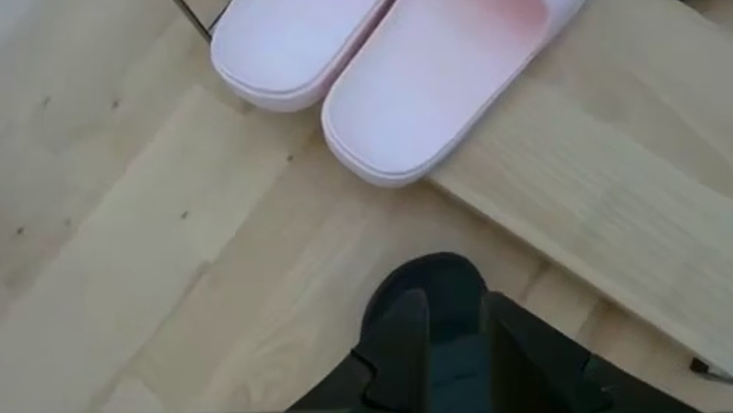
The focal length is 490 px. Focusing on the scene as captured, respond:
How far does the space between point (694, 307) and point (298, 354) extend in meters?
0.252

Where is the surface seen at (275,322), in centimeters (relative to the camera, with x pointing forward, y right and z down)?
(33.8, -6.1, 7.9)

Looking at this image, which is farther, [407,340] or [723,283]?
[723,283]

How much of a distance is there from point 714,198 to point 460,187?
0.521 ft

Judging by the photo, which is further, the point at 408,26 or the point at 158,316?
the point at 158,316

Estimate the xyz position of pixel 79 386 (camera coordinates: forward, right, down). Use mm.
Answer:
(339, -190, 120)

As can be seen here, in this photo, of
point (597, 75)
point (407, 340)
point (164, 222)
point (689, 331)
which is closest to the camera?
point (407, 340)

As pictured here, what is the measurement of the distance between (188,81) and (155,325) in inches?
6.94

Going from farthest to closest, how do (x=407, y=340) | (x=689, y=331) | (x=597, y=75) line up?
1. (x=597, y=75)
2. (x=689, y=331)
3. (x=407, y=340)

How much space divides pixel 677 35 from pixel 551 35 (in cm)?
9.6

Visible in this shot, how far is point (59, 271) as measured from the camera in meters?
0.355

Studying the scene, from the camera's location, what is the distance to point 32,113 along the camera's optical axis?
1.244ft

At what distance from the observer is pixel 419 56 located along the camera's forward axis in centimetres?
28.8

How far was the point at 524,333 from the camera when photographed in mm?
80

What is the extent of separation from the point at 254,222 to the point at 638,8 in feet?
0.978

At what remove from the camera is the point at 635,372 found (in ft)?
1.029

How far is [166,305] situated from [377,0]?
24.2 cm

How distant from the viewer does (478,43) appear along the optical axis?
289 mm

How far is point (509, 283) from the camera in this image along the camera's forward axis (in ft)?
1.092

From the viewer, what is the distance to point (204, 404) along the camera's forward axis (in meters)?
0.331

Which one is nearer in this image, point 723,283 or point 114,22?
point 723,283

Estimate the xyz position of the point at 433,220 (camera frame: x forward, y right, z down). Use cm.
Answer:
(34.6, 4.8, 1.0)

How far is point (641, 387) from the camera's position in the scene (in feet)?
0.198
